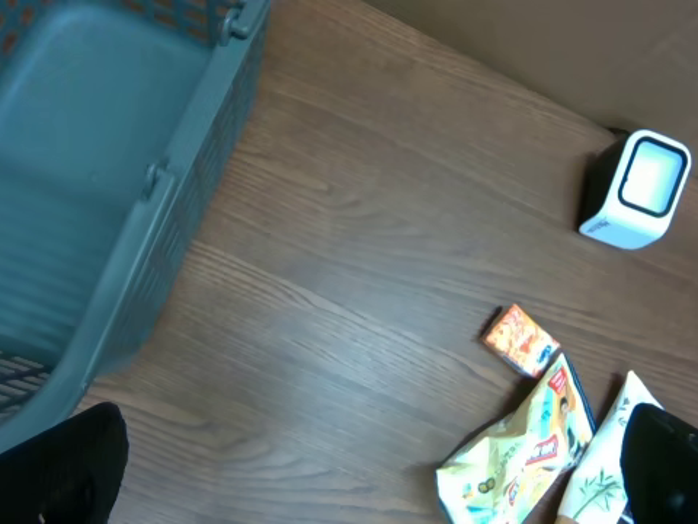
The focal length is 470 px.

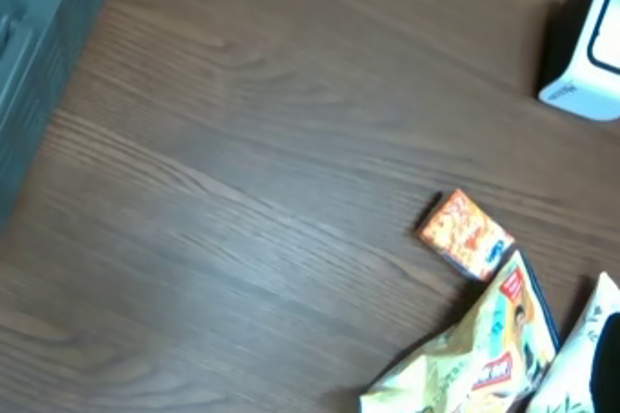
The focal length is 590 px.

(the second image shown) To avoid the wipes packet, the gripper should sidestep left.
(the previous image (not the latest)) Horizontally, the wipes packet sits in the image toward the right.
